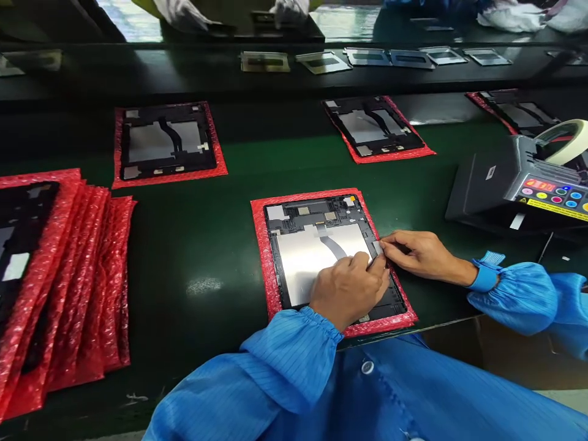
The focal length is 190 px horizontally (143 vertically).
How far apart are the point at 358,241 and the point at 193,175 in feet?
1.123

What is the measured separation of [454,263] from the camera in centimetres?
21.6

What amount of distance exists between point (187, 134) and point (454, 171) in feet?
1.859

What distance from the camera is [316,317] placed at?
0.683 feet

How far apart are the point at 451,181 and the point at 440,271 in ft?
0.874

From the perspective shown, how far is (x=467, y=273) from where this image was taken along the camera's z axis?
0.208 m

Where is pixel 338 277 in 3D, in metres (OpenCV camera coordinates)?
(0.055, 0.092, 0.224)

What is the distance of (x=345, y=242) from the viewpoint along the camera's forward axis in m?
0.293

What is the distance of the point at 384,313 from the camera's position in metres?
0.240

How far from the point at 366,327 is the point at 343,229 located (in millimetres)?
179

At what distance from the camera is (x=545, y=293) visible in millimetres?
162

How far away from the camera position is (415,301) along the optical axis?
0.280 meters

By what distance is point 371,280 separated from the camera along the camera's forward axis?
20.7 centimetres

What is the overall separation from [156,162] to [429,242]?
1.631ft

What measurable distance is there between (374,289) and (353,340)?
0.114 m

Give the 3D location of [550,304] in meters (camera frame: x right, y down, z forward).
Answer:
(0.262, 0.114, 0.158)

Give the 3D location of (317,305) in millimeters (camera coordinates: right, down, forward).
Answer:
(30, 136, 226)

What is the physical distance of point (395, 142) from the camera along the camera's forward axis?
0.406 m
